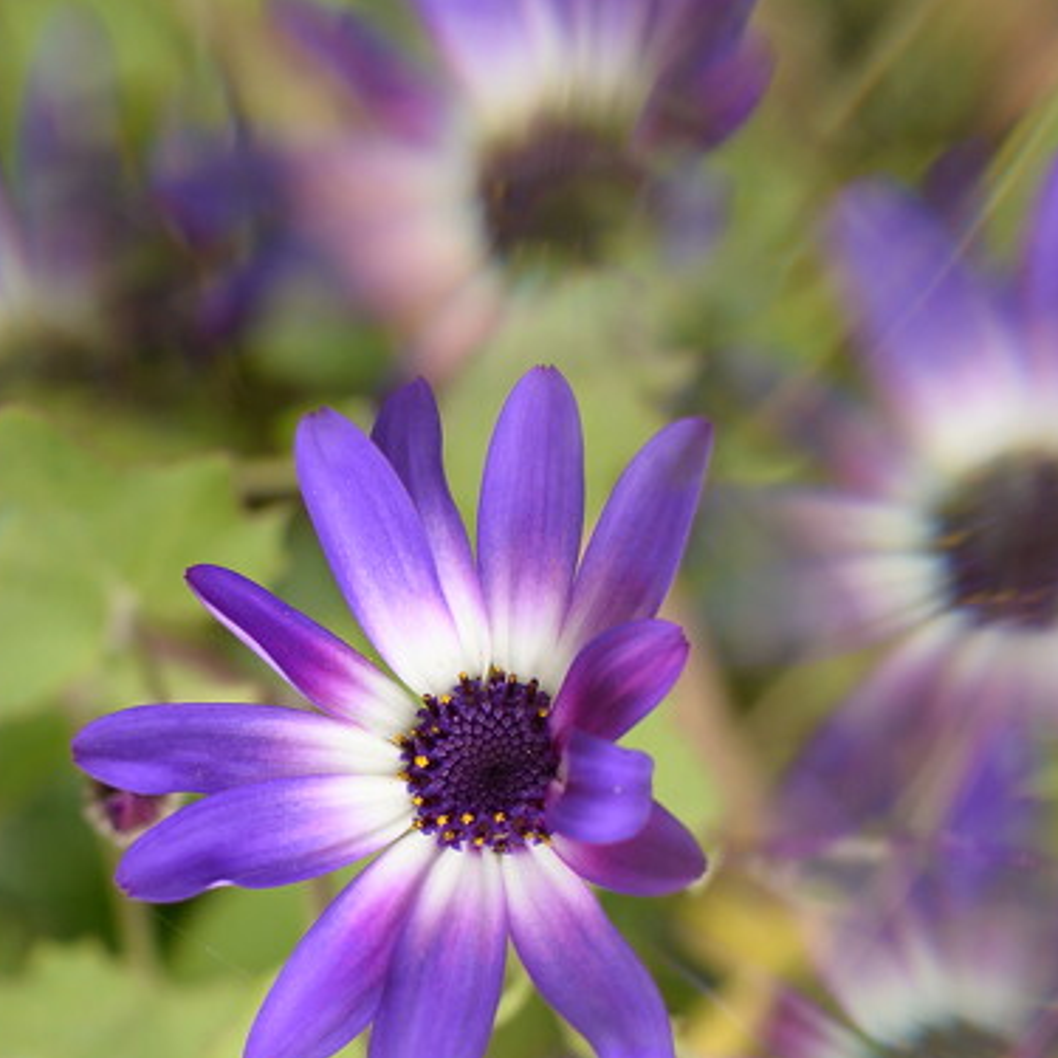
Prompt: real length of the narrow pointed petal at (221,746)?
Response: 1.9 cm

Prompt: The narrow pointed petal at (221,746): how wide?
Response: 0.5 cm

Prompt: What width must the gripper clear to close on the flower disc florets at (481,763)?
Response: 1.2 cm

